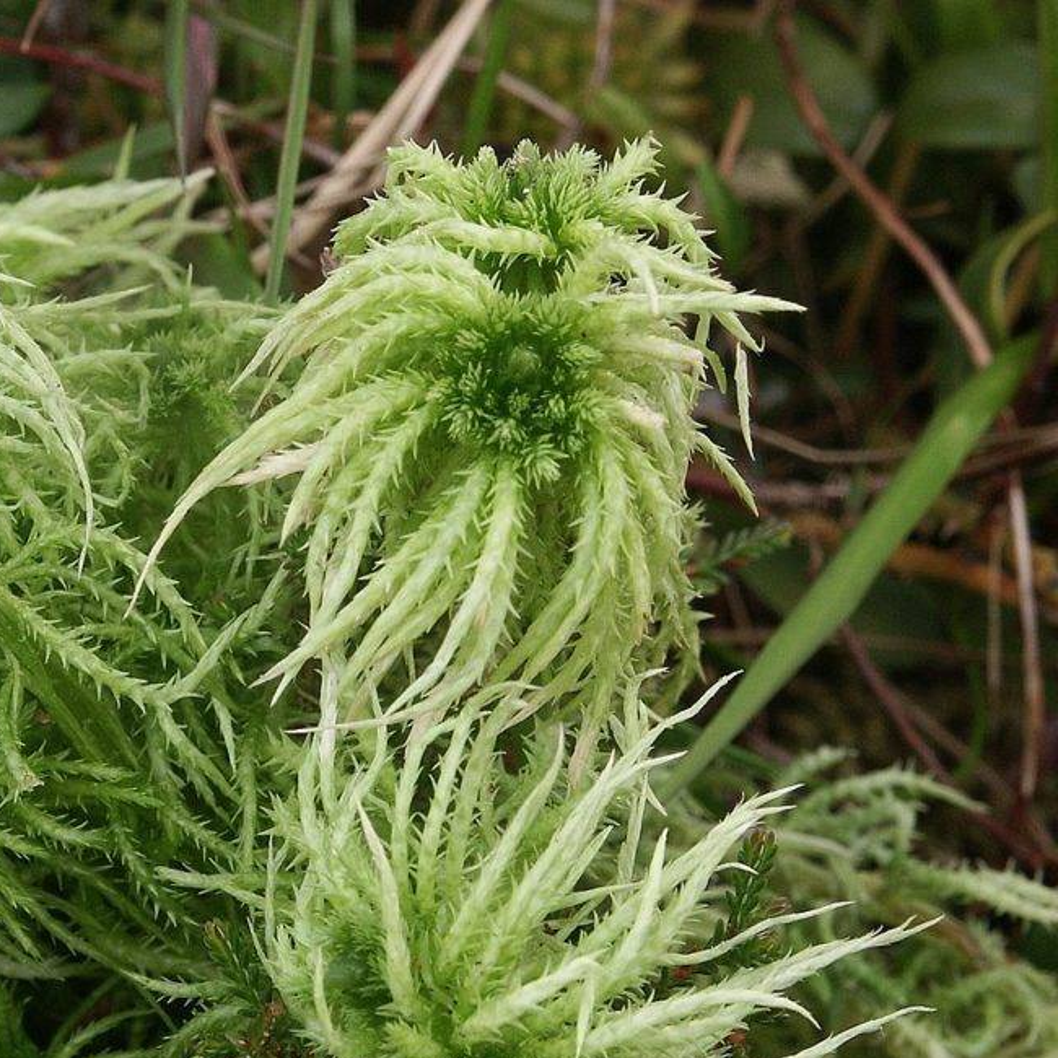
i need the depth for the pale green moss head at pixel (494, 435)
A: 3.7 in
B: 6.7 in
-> A
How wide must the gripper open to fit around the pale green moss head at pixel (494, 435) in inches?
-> 1.0 in
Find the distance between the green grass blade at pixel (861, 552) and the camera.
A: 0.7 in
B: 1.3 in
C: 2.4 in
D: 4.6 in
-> D
